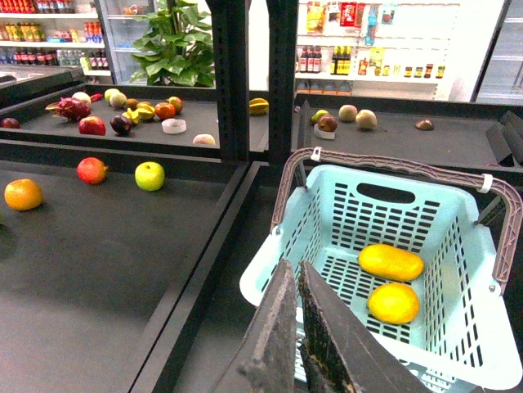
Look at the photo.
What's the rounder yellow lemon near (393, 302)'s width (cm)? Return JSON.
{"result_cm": 8.6}
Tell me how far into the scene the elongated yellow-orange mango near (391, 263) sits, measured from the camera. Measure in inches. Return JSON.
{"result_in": 24.3}
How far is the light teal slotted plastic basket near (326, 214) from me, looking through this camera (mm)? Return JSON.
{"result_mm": 689}
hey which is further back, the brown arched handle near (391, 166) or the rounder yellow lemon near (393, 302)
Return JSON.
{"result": "rounder yellow lemon"}
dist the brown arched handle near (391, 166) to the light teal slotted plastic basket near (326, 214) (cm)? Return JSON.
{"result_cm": 29.2}
